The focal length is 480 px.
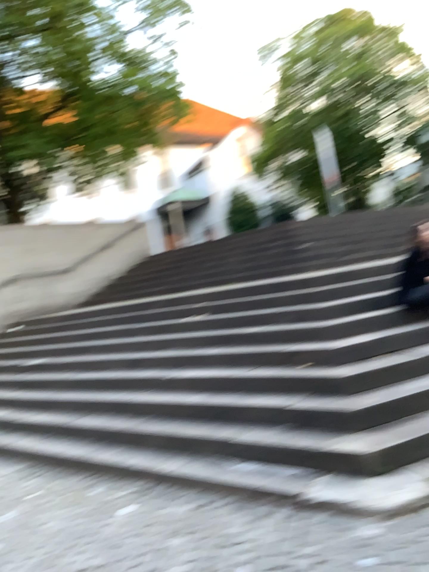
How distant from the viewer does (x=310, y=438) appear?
3246 mm

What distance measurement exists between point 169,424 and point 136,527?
1.29 m

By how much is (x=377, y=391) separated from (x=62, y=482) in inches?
101

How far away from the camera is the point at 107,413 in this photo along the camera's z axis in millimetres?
4738

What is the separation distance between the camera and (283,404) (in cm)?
365

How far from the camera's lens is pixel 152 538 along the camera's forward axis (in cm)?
278

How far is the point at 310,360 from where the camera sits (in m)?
4.13

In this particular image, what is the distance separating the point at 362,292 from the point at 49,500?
11.2 ft

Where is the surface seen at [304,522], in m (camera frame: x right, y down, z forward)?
(0.49, 1.32, 2.62)

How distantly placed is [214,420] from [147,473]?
0.67 m

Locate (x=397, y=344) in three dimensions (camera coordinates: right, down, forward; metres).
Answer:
(1.55, 0.54, 4.05)

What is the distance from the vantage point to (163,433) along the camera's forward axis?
4.14 m

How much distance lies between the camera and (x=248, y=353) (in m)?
4.59

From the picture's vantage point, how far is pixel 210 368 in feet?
15.1

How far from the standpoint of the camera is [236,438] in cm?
362

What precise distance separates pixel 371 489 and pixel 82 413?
10.1 ft

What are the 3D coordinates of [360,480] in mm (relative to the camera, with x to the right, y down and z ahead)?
(861, 1181, 2832)
